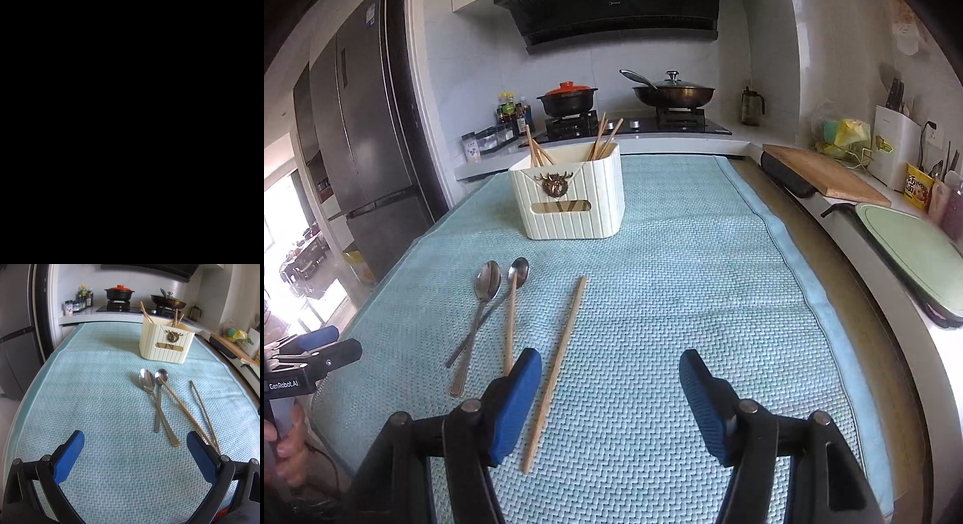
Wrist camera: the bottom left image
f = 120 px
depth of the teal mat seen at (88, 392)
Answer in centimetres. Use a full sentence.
The camera depth at the teal mat seen at (88, 392) is 27.2 cm.
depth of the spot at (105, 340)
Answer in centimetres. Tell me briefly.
The camera depth at the spot at (105, 340) is 47.4 cm.
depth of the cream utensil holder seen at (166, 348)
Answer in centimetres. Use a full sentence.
The camera depth at the cream utensil holder seen at (166, 348) is 36.2 cm.
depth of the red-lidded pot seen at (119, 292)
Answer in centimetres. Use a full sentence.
The camera depth at the red-lidded pot seen at (119, 292) is 70.4 cm.
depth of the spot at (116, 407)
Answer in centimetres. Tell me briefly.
The camera depth at the spot at (116, 407) is 25.2 cm.
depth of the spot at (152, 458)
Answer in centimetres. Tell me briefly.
The camera depth at the spot at (152, 458) is 18.3 cm.
